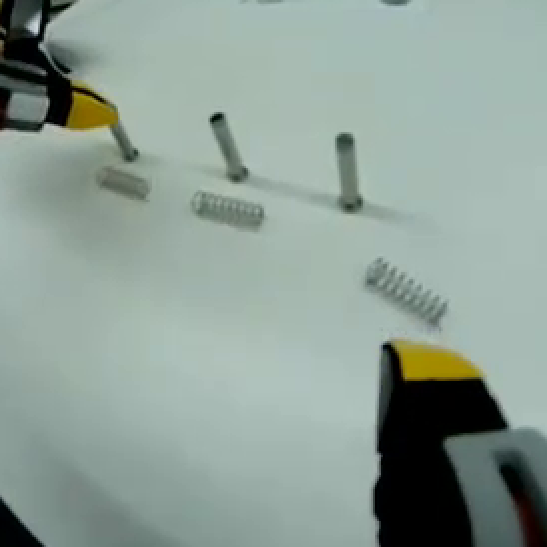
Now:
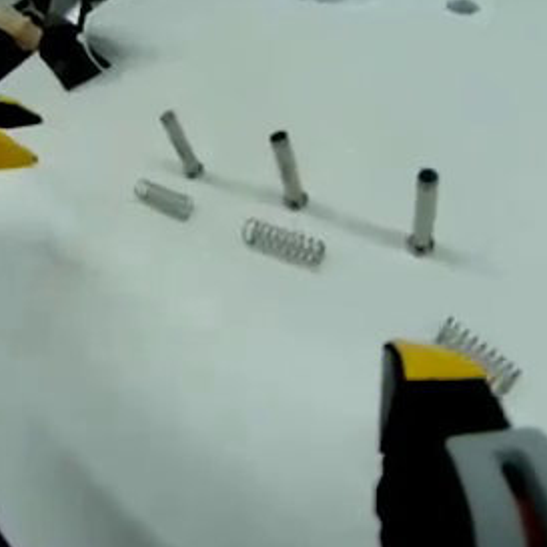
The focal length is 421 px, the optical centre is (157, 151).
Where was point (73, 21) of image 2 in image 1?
[34, 31]
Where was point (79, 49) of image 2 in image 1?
[42, 57]
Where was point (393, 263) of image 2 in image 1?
[326, 221]
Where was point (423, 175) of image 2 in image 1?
[341, 138]
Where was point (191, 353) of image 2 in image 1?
[153, 309]
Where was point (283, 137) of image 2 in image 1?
[221, 119]
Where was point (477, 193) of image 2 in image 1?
[401, 158]
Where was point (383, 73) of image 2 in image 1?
[317, 62]
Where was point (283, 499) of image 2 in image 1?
[245, 428]
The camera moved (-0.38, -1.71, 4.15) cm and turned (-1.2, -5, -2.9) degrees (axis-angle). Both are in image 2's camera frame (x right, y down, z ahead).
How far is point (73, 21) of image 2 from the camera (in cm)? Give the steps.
In image 1: (34, 31)
Lens distortion: too large to triangulate
Depth by eye ≈ 54.5 cm
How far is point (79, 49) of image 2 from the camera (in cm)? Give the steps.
In image 1: (42, 57)
Lens distortion: small
With the camera's turn undone = (42, 57) rotated by (1.2, 5, 2.9) degrees = (85, 45)
Shift in x = 85 − 79 = 6 px, too small to triangulate
Depth by eye ≈ 54.6 cm
